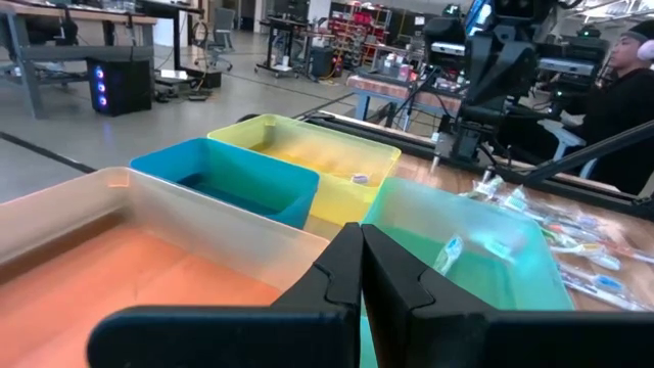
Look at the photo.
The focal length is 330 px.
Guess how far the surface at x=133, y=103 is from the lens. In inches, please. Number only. 139.5
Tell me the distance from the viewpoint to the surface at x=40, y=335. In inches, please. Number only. 9.7
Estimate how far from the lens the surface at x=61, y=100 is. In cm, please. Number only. 356.0
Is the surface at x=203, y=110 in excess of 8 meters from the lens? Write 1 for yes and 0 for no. 0
